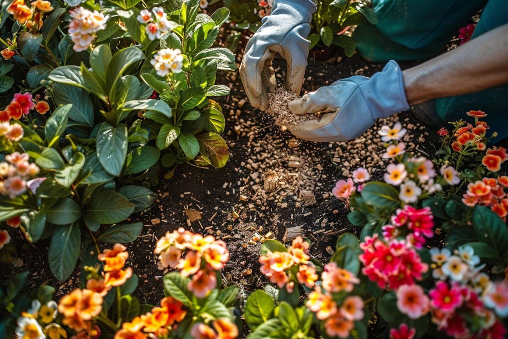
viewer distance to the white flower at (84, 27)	79.2cm
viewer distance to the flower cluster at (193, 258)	71.6cm
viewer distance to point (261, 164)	102.7cm
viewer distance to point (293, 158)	102.9cm
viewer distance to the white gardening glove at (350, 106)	91.8cm
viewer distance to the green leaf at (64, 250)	81.3cm
